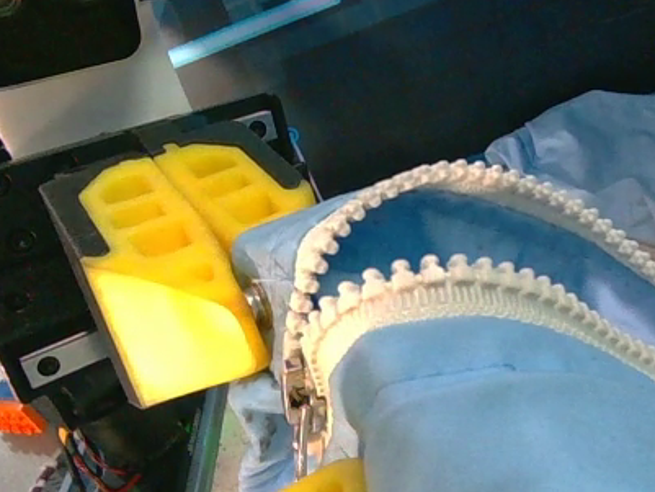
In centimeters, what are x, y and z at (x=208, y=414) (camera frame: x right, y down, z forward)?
(-9.2, 13.1, 50.4)

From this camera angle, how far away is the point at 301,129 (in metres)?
0.703

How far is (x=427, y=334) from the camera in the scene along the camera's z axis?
0.083m

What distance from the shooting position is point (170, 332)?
12.0 centimetres

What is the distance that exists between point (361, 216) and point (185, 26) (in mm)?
607

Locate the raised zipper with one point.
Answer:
(441,172)

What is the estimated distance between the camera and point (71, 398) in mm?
432

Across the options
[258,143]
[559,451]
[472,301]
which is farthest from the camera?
[258,143]

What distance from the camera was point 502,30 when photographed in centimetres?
64.0

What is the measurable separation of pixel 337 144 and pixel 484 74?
0.571ft

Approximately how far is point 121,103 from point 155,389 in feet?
0.284

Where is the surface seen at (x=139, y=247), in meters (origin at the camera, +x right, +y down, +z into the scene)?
(-0.037, 0.000, 0.128)

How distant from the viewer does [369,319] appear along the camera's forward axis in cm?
8.9

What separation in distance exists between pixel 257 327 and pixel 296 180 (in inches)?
1.66

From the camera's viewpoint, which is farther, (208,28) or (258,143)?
(208,28)

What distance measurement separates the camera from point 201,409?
20.05 inches

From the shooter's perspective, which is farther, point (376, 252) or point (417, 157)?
point (417, 157)

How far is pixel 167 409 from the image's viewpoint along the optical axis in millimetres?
467
